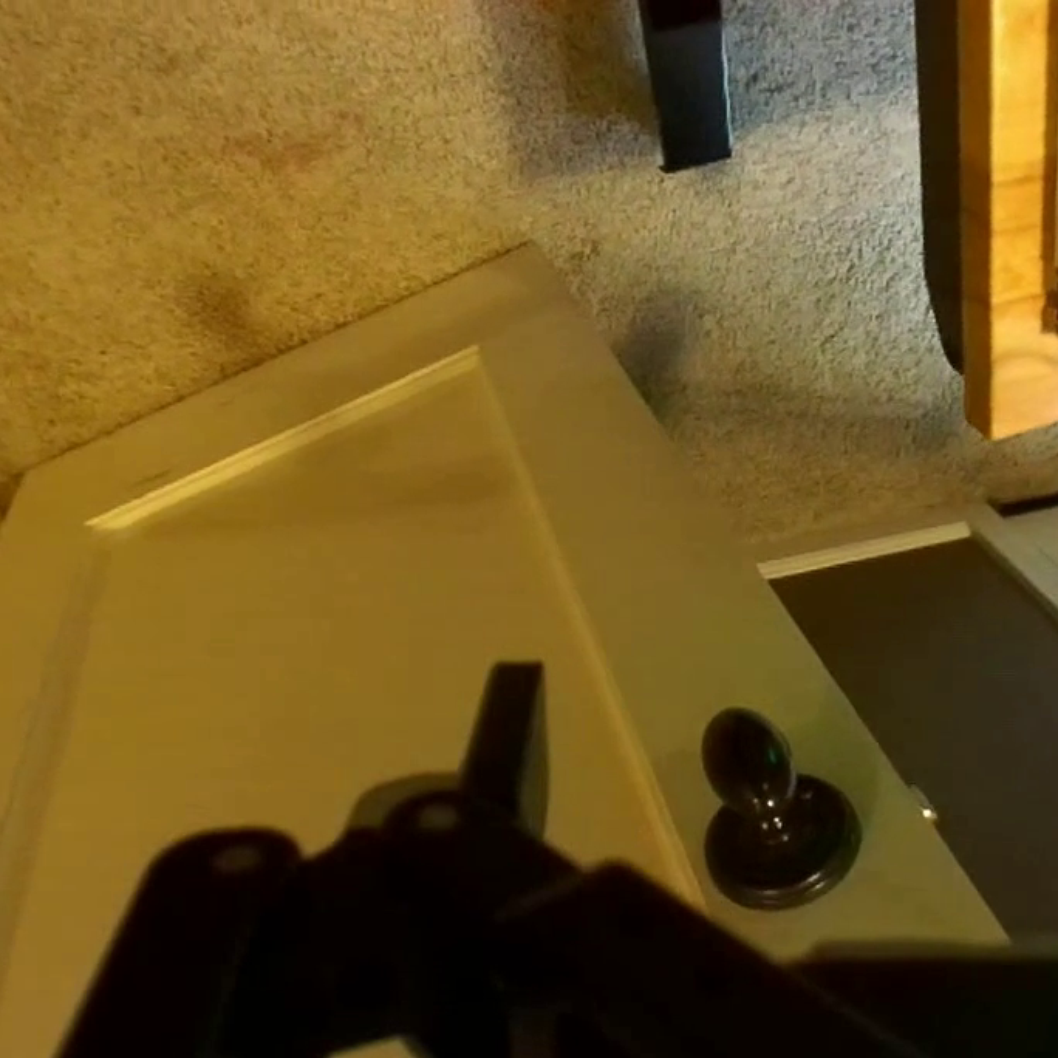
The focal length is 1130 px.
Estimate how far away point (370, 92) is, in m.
1.155
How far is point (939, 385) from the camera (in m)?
1.485
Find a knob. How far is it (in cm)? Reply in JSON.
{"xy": [786, 822], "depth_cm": 53.7}
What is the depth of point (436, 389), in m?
1.165
